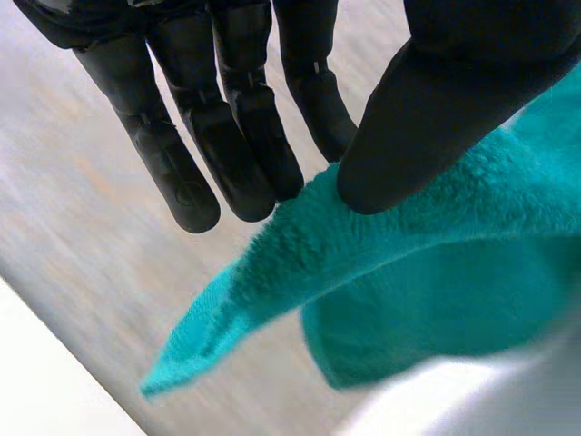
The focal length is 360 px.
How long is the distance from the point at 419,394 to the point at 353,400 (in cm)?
14.5

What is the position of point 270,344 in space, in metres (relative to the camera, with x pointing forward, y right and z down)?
(0.600, -0.034, 0.208)

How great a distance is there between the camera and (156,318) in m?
0.60

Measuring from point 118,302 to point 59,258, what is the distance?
12.6 centimetres

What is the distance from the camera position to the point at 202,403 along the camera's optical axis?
589mm

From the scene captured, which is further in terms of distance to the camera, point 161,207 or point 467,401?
point 161,207

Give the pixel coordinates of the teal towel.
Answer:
(408,272)

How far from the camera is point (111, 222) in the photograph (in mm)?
606

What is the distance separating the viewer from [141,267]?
60.2 cm

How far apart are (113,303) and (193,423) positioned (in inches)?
9.48

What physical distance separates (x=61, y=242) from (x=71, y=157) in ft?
0.48

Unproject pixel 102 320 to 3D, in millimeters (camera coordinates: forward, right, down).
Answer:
(594, -318, 166)

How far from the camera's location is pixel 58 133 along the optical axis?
614mm

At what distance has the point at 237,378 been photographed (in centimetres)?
59.4

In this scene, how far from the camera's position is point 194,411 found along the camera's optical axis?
23.14 inches

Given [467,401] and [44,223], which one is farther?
[44,223]

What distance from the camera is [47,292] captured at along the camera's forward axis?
23.41 inches
